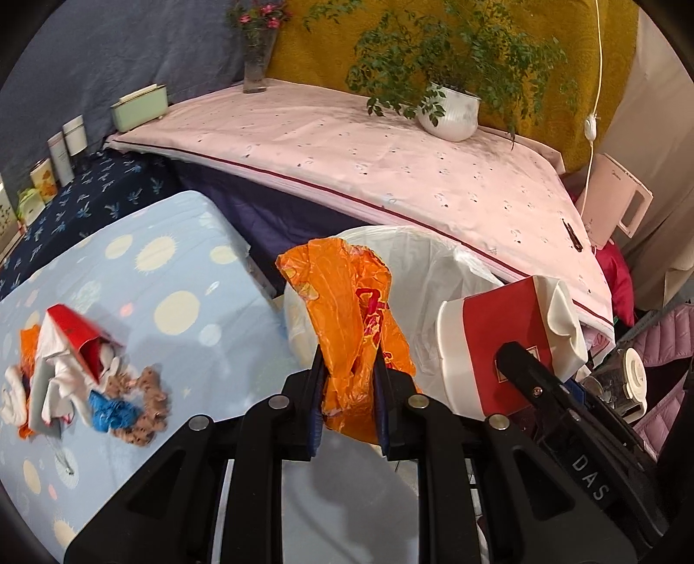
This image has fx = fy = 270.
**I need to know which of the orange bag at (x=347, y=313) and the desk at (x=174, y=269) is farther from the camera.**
desk

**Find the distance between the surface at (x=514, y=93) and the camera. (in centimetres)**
37.9

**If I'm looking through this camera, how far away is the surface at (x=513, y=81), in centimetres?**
39.1

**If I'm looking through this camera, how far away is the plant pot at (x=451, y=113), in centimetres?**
50.4

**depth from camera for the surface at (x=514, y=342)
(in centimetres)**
12.1

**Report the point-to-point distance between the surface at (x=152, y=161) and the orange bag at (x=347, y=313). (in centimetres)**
77.0

